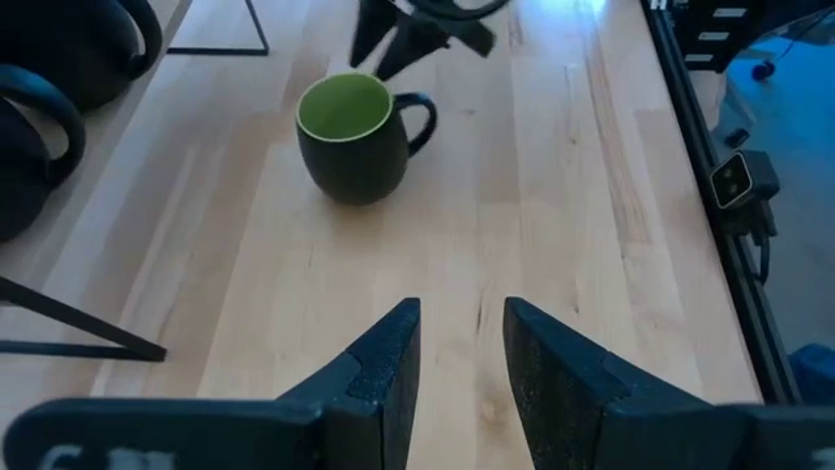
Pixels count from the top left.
> Suppose the dark mug was the goal and the gripper had been traveling to the left as the camera sees it. Has it overshot or stopped short?
Stopped short
> Does the handle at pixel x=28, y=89 appear somewhere other than left of the photo's centre?
No
> Would light from a torch held at the dark mug have to travel right or left across the picture to reach the handle?
Left
